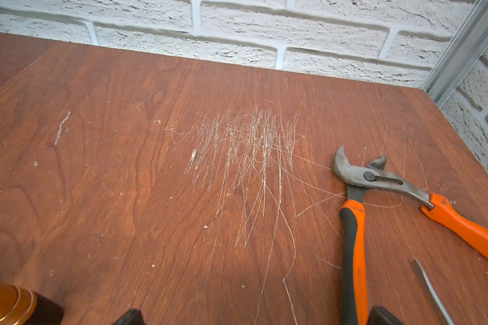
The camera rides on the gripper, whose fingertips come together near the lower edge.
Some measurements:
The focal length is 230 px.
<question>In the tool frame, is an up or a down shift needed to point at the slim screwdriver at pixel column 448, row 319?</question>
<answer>down</answer>
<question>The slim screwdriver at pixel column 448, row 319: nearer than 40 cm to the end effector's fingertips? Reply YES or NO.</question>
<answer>YES</answer>
